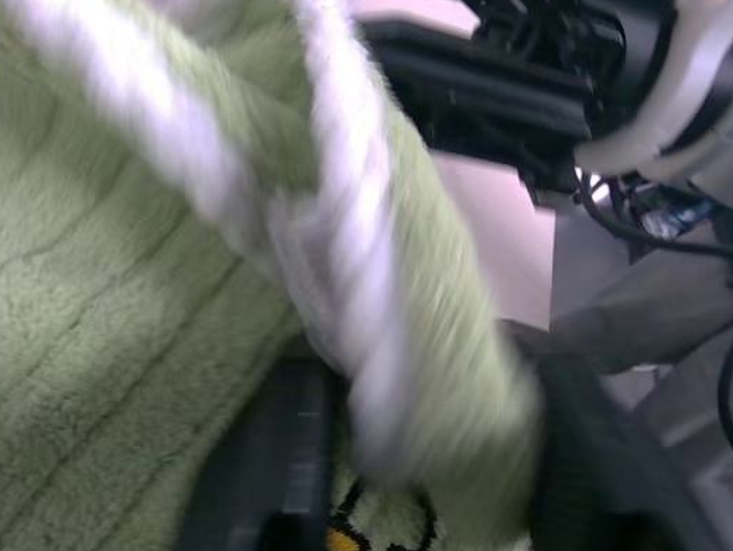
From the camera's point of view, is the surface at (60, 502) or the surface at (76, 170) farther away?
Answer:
The surface at (76, 170), by depth.
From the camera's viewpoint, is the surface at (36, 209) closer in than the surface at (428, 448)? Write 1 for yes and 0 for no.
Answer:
0
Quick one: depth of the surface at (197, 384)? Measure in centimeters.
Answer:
About 8.7 centimeters.
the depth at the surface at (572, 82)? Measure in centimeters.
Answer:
It's roughly 12.1 centimeters from the lens.
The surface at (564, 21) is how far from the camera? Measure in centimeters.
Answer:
13.4 centimeters from the camera.
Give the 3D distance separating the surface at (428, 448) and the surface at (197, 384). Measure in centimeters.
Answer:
~3.9 centimeters
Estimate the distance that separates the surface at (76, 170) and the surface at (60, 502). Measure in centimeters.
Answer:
The distance is about 5.5 centimeters.
